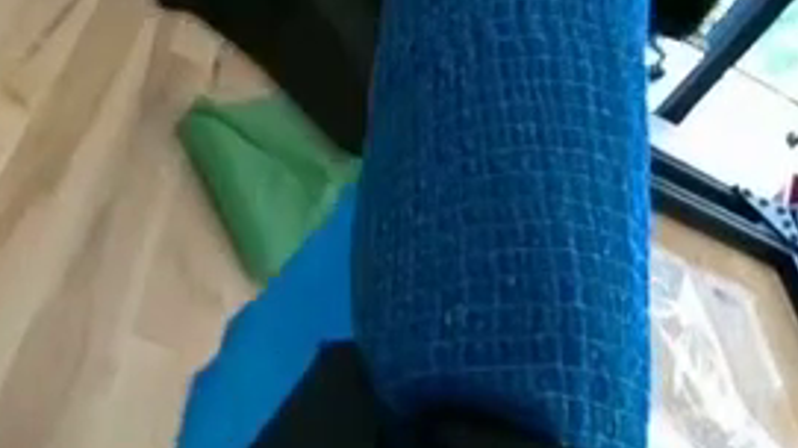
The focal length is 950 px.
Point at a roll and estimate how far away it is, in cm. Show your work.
Position in the image: (507, 72)
Edge pixels: (376, 84), (644, 85)
Span in pixels = √((644 − 376)² + (85 − 84)²) = 268 px
Real span ≈ 2.9 cm
Distance from the camera = focal length × real span ÷ span in pixels = 950 × 2.9 ÷ 268 = 10.3 cm
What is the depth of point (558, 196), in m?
0.092
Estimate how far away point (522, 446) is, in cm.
7.8
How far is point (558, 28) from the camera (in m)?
0.100
